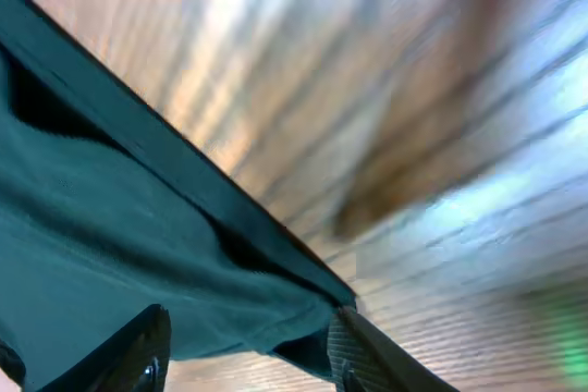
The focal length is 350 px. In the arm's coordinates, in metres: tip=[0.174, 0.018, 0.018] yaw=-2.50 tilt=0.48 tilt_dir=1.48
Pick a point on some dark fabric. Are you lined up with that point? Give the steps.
Dark fabric: at (57, 241)
Going straight down, the gripper lands at: (278, 242)
Gap right in the picture ≈ -0.104 m
Gap up in the picture ≈ -0.040 m
Picture right, in the arm's axes = (cos(yaw), sin(yaw)) = (cos(-2.50), sin(-2.50)) = (-0.801, -0.598)
Picture up, in the arm's axes = (-sin(yaw), cos(yaw)) = (0.598, -0.801)
Move = gap right · picture right + gap up · picture up = -0.104 · (-0.801, -0.598) + (-0.040) · (0.598, -0.801) = (0.059, 0.094) m
Target = tip + move = (0.174, 0.018) + (0.059, 0.094) = (0.233, 0.112) m
Length of the move = √(0.059² + 0.094²) = 0.111 m
Lined up (within 0.02 m)? 0.111 ≥ 0.02, so no
